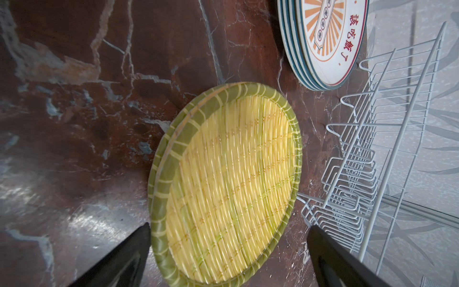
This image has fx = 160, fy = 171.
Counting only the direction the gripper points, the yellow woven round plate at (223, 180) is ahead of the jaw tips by 5.8 cm.
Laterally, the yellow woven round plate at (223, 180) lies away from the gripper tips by 0.5 cm to the left.
